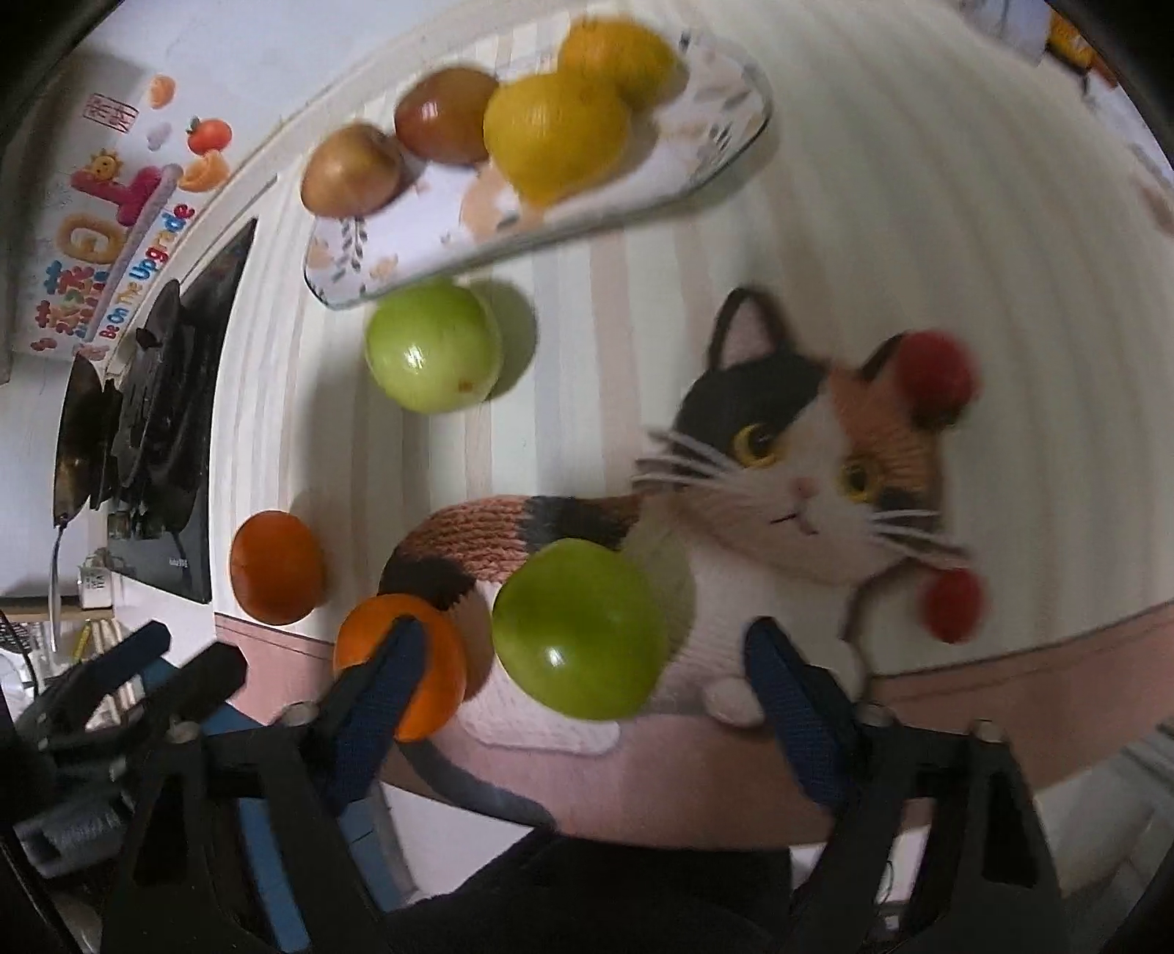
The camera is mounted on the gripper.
Input: The green apple at pixel 580,637 less wide than 10 cm? Write 1 for yes and 0 for no.
Output: 1
